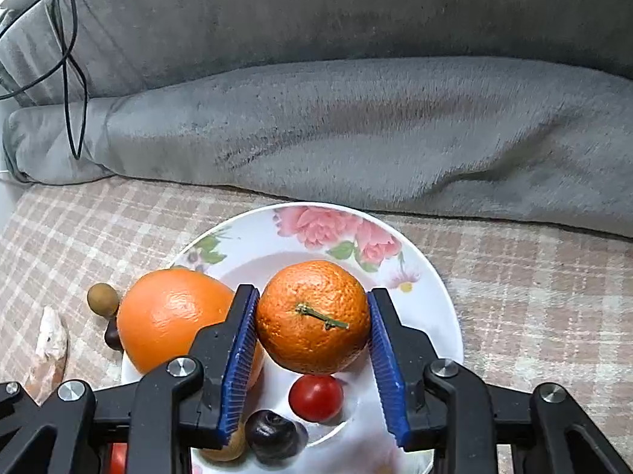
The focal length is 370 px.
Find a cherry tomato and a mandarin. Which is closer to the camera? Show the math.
Cherry tomato: at (316, 397), depth: about 14.9 cm
Mandarin: at (311, 326), depth: about 9.9 cm
Comparison: 9.9 < 14.9
Closer: mandarin
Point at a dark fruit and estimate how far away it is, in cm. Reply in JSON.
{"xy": [272, 435], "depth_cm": 14.7}
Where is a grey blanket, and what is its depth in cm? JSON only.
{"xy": [425, 137], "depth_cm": 19.6}
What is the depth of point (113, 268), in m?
0.278
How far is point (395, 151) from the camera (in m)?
0.207
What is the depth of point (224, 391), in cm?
7.2
